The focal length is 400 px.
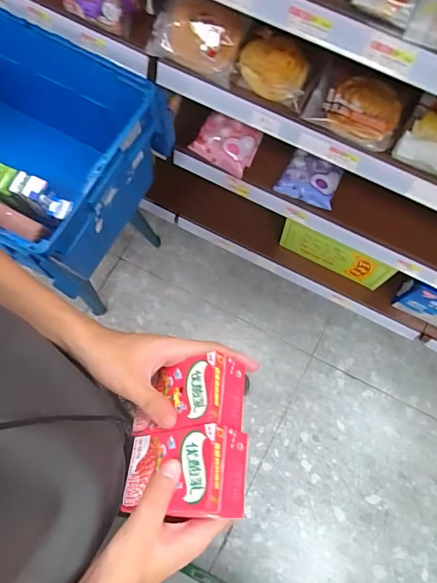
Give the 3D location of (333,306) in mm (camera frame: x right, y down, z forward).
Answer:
(427, 58, 1471)

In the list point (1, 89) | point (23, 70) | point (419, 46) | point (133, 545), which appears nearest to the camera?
point (133, 545)

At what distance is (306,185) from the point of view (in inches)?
41.20

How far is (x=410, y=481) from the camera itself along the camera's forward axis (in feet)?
4.226

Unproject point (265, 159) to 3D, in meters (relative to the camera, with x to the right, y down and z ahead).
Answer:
(0.126, -0.344, 1.077)

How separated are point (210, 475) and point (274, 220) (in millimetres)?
1046

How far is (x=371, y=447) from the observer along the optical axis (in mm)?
1337

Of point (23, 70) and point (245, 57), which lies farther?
point (23, 70)

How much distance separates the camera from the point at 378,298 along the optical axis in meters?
1.295

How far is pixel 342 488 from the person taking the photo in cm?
128.1

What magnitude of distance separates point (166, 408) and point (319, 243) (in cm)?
98.8

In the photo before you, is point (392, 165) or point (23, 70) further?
point (23, 70)

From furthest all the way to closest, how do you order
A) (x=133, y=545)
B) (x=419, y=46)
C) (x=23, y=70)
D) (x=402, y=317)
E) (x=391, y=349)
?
(x=391, y=349) > (x=402, y=317) > (x=23, y=70) > (x=419, y=46) > (x=133, y=545)

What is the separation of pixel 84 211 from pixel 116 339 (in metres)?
0.478

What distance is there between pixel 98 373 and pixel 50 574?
0.163 metres

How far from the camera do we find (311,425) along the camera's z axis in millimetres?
1360

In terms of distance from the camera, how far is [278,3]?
0.607 metres

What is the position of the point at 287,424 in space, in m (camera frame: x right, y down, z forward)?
(0.245, 0.469, 1.362)

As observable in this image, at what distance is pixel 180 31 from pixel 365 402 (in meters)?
1.219

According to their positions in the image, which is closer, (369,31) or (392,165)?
(369,31)

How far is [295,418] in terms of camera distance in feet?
4.490

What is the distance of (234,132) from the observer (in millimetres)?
1067

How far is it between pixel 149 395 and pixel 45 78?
0.896m
